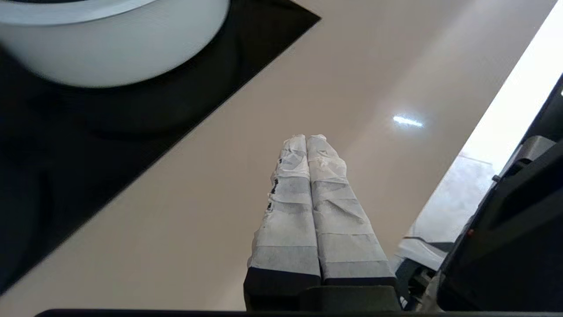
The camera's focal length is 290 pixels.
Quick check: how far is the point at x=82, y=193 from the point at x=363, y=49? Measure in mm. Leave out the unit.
434
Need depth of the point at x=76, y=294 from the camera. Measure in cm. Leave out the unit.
27.5
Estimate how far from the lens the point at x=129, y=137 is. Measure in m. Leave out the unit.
0.358
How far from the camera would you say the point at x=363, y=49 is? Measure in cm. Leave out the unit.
45.3
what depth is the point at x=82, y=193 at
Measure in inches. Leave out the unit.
12.7
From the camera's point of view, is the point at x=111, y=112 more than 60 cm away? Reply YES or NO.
NO
